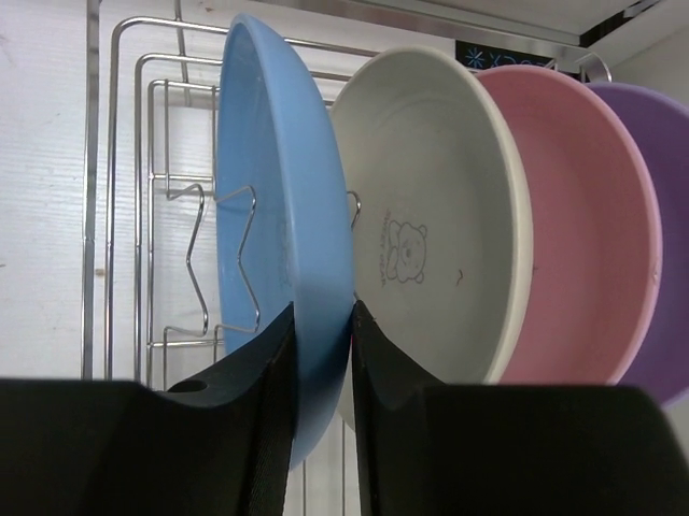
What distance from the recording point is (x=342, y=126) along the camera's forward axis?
0.251m

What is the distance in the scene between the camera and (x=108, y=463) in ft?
0.122

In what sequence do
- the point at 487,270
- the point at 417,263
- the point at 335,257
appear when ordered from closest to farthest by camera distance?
1. the point at 335,257
2. the point at 487,270
3. the point at 417,263

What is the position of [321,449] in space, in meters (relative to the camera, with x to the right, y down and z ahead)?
(-0.018, 0.142, 0.321)

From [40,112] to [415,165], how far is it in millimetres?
246

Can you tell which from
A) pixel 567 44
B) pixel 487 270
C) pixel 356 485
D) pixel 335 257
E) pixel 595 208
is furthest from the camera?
pixel 567 44

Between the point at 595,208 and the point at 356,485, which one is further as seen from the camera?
the point at 356,485

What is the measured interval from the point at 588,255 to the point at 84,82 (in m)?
0.321

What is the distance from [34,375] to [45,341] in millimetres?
23

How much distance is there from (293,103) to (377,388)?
9.0 centimetres

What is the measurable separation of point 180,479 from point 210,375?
0.033 metres

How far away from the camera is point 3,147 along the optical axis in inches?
10.43

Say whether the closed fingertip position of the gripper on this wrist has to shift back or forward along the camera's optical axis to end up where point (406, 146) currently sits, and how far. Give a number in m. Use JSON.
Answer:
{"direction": "forward", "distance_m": 0.065}

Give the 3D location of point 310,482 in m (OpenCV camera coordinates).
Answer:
(-0.026, 0.166, 0.320)

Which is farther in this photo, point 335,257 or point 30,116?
point 30,116

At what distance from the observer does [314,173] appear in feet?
0.405

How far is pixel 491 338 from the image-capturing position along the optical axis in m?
0.150

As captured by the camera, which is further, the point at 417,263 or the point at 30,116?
the point at 30,116

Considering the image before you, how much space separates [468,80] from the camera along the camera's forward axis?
0.511 ft

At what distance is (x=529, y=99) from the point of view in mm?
206

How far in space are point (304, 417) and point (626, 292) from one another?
13.5 centimetres

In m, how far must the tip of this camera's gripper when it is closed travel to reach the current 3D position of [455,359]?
0.064

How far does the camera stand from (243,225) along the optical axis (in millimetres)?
262

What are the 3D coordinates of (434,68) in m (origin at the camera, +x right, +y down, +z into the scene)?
(0.038, -0.083, 0.176)

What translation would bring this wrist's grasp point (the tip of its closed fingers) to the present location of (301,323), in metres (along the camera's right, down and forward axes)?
(-0.006, 0.000, -0.030)

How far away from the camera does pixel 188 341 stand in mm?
294

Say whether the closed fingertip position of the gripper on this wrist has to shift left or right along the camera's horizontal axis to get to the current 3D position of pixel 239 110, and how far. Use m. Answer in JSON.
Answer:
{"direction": "left", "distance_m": 0.053}
